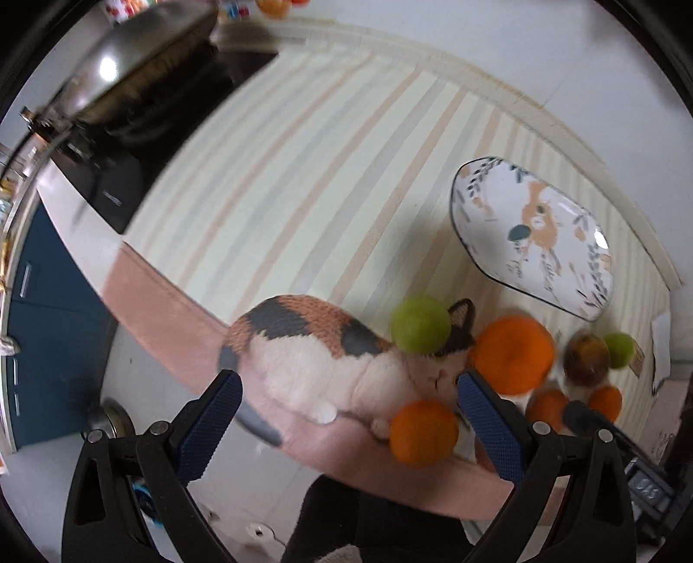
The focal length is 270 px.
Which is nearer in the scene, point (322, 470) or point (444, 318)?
point (444, 318)

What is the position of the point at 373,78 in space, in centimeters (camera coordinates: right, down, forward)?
(3.8, -32.6, 30.3)

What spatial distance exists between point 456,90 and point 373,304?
36.2 cm

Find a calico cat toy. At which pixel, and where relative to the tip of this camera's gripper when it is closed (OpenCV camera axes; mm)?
(328, 364), offset (-18, 33, 119)

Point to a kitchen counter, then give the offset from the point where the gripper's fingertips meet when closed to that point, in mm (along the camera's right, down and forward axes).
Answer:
(302,143), offset (-55, -219, 156)

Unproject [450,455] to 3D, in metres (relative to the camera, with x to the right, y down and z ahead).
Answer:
(0.110, 0.173, 0.231)

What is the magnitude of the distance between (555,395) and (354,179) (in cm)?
33.0

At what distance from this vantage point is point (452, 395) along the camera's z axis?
241mm

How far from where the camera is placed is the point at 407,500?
0.224 meters

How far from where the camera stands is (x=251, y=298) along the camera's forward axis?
26.0 cm

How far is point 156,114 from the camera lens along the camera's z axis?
0.248 m

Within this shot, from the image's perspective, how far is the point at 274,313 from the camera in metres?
0.257

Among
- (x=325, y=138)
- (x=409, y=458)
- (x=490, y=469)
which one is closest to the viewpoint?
(x=409, y=458)

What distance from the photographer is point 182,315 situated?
25.9cm

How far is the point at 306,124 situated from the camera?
11.45 inches

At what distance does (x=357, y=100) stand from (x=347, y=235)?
20.9 centimetres

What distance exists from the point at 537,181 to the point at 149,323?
0.511m

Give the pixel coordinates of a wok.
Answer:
[142,52]

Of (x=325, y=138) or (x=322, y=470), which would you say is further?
(x=325, y=138)

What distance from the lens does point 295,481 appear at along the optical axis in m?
0.868
